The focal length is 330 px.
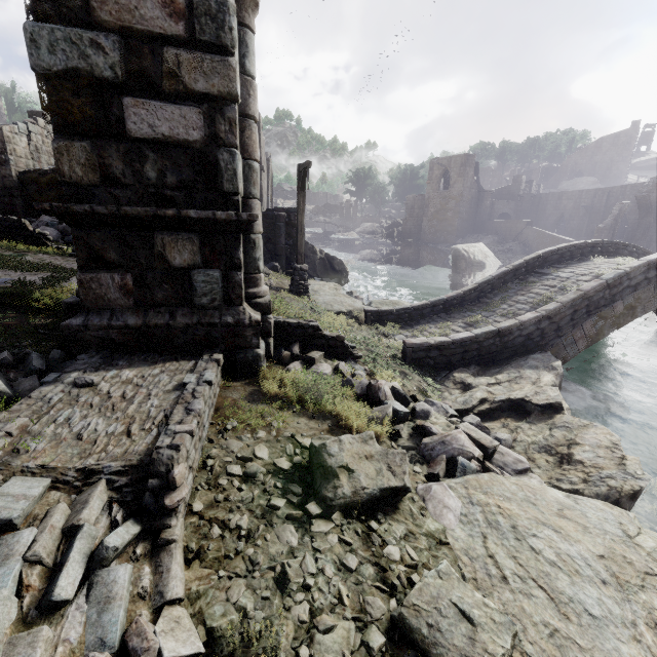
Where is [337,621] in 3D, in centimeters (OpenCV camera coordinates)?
(7, 229, 257)

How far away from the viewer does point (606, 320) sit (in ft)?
33.3

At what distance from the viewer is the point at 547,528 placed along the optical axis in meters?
3.82

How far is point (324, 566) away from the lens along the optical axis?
295cm

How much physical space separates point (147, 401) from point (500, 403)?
7.04m

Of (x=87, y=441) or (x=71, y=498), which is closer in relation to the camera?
(x=71, y=498)

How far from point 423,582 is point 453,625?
0.33m

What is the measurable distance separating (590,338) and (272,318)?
9997 millimetres

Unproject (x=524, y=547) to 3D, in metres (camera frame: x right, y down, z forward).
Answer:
(2.13, 2.38, 3.57)

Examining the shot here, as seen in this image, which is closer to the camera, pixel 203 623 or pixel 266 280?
pixel 203 623

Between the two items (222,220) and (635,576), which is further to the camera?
(222,220)

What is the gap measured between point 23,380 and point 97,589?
3318 millimetres

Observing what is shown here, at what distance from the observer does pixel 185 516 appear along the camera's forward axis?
125 inches

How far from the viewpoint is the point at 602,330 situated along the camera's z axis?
33.5ft

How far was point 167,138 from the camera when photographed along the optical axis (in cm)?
482

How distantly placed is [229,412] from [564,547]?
14.4 ft

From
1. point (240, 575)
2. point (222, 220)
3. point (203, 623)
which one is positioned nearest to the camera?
point (203, 623)

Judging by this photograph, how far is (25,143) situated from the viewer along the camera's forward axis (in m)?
14.4

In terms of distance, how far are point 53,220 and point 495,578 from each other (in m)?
18.1

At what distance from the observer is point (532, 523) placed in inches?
153

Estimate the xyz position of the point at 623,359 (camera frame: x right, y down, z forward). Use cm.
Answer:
(1329, 141, 1479)

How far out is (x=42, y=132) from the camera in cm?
1600

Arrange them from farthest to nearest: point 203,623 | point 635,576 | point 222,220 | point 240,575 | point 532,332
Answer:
point 532,332 > point 222,220 > point 635,576 > point 240,575 > point 203,623
